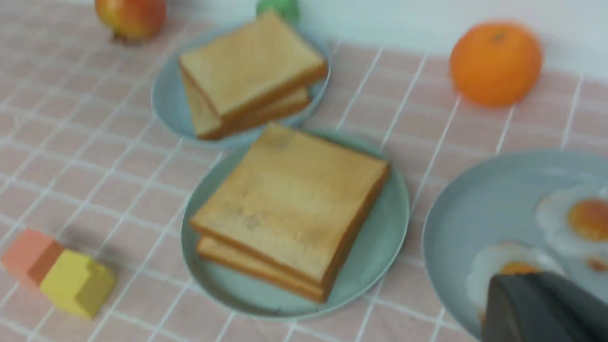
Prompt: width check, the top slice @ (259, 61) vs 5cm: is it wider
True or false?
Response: True

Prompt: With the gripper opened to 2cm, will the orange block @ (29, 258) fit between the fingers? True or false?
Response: False

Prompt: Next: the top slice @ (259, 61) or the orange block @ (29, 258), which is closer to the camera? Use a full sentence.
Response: Looking at the top slice @ (259, 61) and the orange block @ (29, 258), the camera sits closer to the orange block.

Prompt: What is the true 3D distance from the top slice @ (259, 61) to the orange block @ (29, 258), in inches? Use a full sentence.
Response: The actual distance between the top slice @ (259, 61) and the orange block @ (29, 258) is close to 11in.

